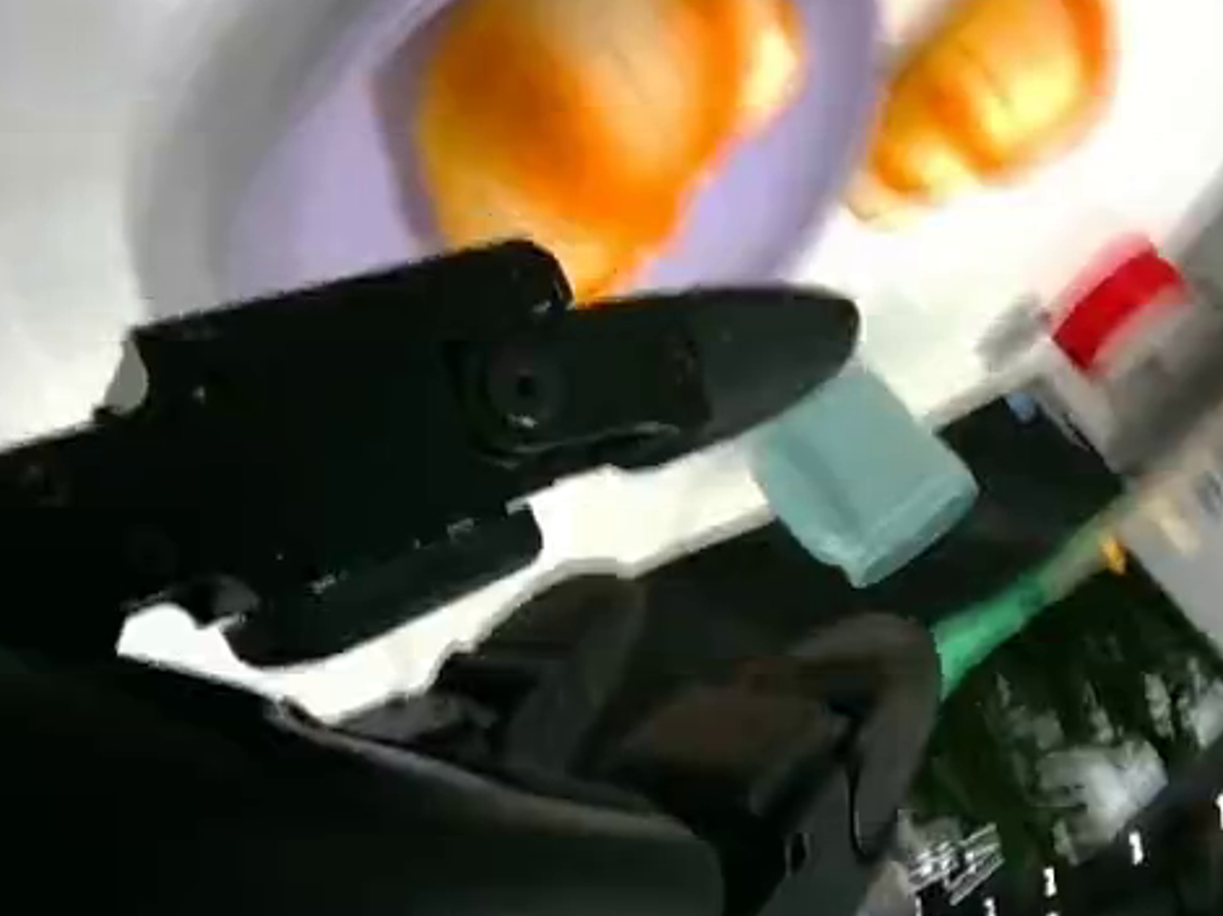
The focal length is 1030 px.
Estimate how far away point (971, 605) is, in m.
1.004
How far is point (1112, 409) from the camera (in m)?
1.924
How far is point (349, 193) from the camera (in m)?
0.233
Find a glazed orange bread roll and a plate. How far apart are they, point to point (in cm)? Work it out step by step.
Glazed orange bread roll: at (589, 89), depth ≈ 21.0 cm
Plate: at (334, 206), depth ≈ 23.2 cm
Difference in the image plane ≈ 6.4 cm
Depth difference = 23.2 - 21.0 = 2.2 cm
Distance = √(difference in the image plane² + depth difference²) = √(6.4² + 2.2²) = 6.8 cm
